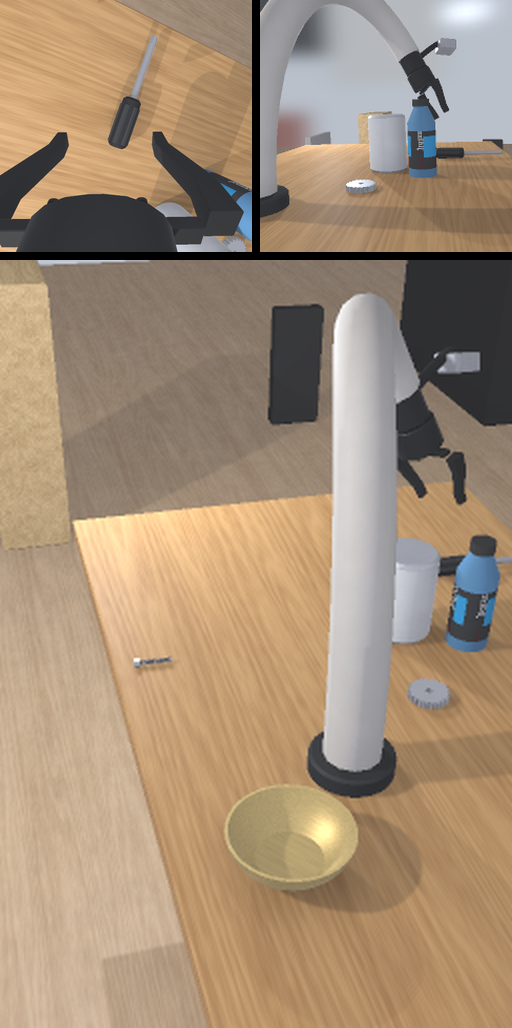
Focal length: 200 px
Depth reading at the screwdriver located at (130, 106) in millimetres?
Answer:
It's 239 mm away.
am i right that the point at (123, 6) is further from camera than the point at (180, 199)
True or false?
Answer:
false
Check: the gear located at (235, 244) nearer than 700 mm to camera? True or false?
Answer:
true
